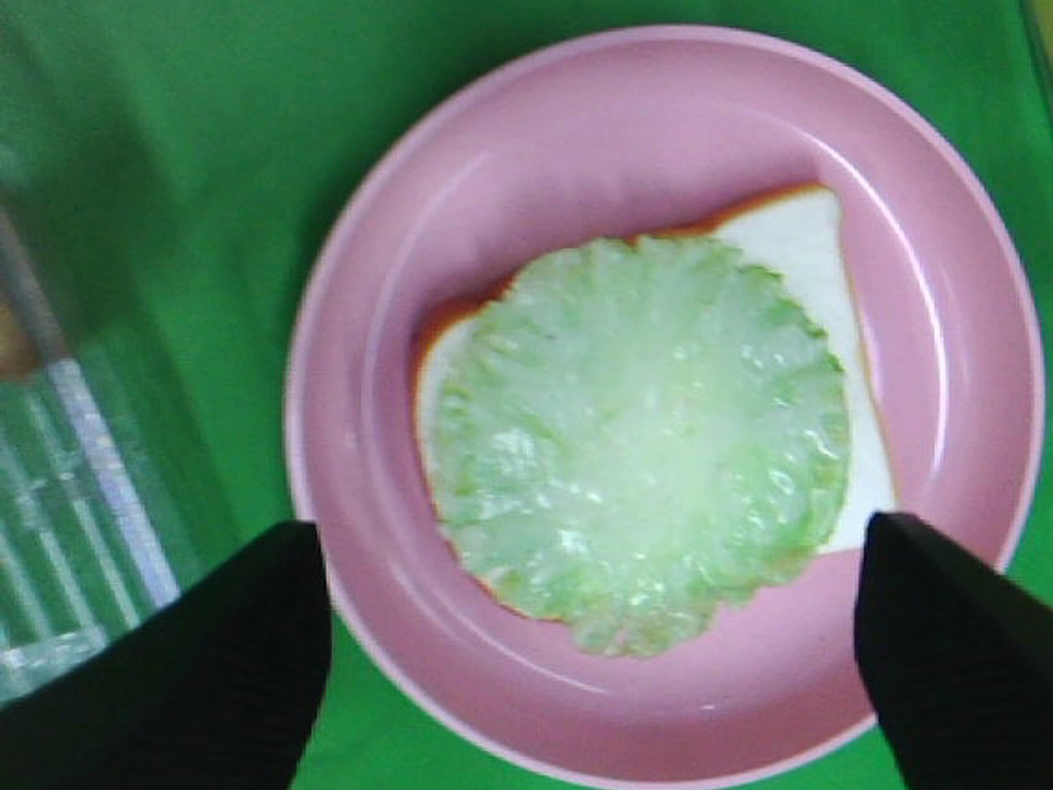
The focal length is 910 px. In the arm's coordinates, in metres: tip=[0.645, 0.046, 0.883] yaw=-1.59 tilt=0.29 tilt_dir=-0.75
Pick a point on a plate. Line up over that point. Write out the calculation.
Plate: at (633, 130)
Where the gripper would land: (489, 390)
Gap right in the picture ≈ 0.041 m
Gap up in the picture ≈ 0.069 m
Picture right, in the arm's axes = (cos(yaw), sin(yaw)) = (cos(-1.59), sin(-1.59)) = (-0.019, -1.000)
Picture up, in the arm's axes = (-sin(yaw), cos(yaw)) = (1.000, -0.019)
Move = gap right × picture right + gap up × picture up = 0.041 × (-0.019, -1.000) + 0.069 × (1.000, -0.019) = (0.068, -0.042) m
New position = tip + move = (0.645, 0.046) + (0.068, -0.042) = (0.713, 0.004) m
Distance to move = √(0.068² + (-0.042)²) = 0.080 m
Lined up already (within 0.02 m)? 0.080 ≥ 0.02, so no
